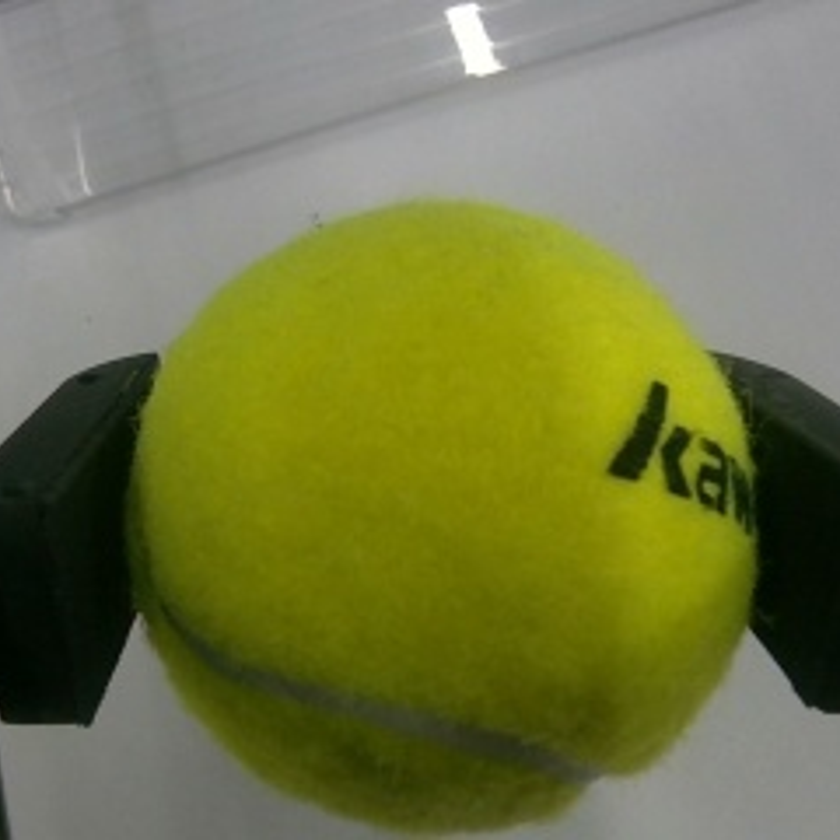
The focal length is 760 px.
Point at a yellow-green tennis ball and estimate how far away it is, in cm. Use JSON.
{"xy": [442, 516], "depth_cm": 6.5}
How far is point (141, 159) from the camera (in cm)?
19.6
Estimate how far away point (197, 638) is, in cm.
7.0
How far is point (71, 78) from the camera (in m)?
0.201
